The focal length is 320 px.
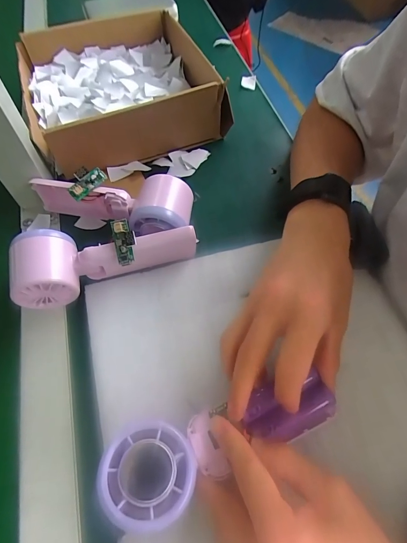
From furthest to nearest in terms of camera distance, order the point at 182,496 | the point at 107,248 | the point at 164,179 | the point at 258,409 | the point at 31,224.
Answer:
the point at 31,224 → the point at 164,179 → the point at 107,248 → the point at 258,409 → the point at 182,496

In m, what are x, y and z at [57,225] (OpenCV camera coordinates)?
(-0.160, -0.051, 0.351)

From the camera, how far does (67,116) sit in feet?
1.20

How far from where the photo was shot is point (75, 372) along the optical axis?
27.5cm

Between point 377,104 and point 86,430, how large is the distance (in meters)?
0.37

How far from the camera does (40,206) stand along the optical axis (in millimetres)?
359

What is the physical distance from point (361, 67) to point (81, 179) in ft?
0.92

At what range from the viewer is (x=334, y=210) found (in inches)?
10.13

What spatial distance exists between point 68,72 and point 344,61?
0.33 meters

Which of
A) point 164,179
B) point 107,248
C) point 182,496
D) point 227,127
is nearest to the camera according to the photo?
point 182,496

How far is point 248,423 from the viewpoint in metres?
0.22

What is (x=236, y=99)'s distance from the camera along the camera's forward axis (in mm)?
452

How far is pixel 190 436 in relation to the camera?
0.719 feet

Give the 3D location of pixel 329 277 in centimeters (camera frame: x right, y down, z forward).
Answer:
(8.1, 0.4, 20.6)

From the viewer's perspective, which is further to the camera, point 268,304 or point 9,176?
point 9,176

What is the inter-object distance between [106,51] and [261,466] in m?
0.50

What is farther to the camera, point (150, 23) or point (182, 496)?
point (150, 23)

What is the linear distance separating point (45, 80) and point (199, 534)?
18.94 inches

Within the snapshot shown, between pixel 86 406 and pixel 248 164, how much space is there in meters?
0.32

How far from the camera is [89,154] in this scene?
13.94 inches

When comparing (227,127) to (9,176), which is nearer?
(9,176)

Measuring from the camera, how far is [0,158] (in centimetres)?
30.4

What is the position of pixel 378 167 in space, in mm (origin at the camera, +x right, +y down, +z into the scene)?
(186, -111, 342)
